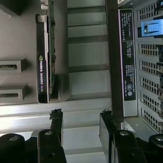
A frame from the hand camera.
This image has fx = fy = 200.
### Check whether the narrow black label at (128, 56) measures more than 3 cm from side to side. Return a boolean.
false

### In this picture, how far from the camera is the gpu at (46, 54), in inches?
Roughly 8.0 in.

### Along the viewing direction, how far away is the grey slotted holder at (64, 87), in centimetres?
Approximately 27.9 cm.

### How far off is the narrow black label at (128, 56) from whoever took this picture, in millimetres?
264 mm from the camera.

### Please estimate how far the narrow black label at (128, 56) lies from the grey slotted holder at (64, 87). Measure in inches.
Roughly 3.7 in.

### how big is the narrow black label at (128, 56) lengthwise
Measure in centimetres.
Around 11.9 cm, longest side.

